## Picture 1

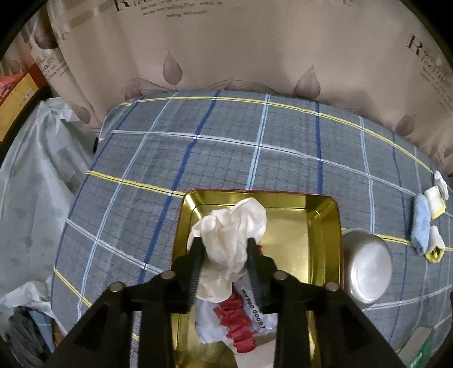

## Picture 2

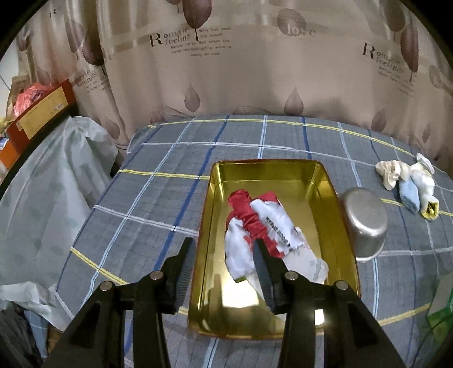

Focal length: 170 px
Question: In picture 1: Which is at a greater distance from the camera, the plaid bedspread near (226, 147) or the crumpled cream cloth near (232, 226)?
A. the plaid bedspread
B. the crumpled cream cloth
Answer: A.

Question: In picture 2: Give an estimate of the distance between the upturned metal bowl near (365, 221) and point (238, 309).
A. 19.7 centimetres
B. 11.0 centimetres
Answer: A.

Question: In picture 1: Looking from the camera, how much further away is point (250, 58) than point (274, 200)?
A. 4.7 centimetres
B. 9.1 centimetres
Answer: A.

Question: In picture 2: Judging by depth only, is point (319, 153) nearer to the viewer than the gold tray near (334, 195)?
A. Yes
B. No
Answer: B.

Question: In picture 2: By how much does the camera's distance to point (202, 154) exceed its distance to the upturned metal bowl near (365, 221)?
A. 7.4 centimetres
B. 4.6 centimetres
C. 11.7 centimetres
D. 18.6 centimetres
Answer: D.

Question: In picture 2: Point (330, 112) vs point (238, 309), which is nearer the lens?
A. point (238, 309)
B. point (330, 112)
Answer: A.

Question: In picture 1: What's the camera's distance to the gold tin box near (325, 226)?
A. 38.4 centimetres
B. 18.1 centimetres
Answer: B.

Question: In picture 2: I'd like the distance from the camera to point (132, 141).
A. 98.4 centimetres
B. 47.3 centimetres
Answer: B.

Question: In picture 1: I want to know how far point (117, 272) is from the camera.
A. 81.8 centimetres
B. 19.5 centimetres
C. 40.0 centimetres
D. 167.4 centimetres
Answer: B.

